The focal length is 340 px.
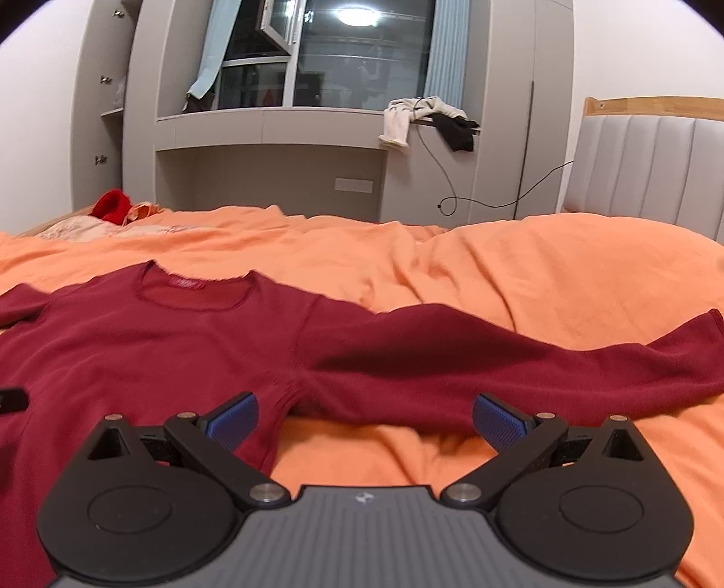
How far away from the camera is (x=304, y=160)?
6.673 ft

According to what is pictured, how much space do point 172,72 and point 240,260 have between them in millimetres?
1910

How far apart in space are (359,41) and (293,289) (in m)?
2.54

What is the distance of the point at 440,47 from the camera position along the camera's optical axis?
63.29 inches

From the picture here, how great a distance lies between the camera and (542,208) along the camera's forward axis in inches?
64.22

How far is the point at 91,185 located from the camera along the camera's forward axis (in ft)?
4.92

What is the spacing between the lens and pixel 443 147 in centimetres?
154.1

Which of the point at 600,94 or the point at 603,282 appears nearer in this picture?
the point at 603,282

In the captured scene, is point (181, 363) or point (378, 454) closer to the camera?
point (378, 454)

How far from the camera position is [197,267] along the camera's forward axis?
45.2 centimetres

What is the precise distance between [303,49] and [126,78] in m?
1.31

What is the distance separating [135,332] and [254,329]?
0.440 ft

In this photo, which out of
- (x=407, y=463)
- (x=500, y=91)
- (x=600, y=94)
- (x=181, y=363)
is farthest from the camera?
(x=500, y=91)

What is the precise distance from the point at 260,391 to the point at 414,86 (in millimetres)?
2600

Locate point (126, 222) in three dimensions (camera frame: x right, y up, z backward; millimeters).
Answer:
(-978, 380, -1073)

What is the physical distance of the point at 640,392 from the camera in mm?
211

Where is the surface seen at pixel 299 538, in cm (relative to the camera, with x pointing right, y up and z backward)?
(-1.1, -3.7, -4.7)

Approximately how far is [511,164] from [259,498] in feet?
6.25

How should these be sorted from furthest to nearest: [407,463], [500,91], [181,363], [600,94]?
[500,91]
[600,94]
[181,363]
[407,463]

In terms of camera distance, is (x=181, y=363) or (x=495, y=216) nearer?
(x=181, y=363)

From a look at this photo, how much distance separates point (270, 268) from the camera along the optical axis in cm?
47.7

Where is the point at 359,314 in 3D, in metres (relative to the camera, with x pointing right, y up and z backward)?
(-0.008, 0.002, -0.342)

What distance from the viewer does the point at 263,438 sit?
0.19 metres
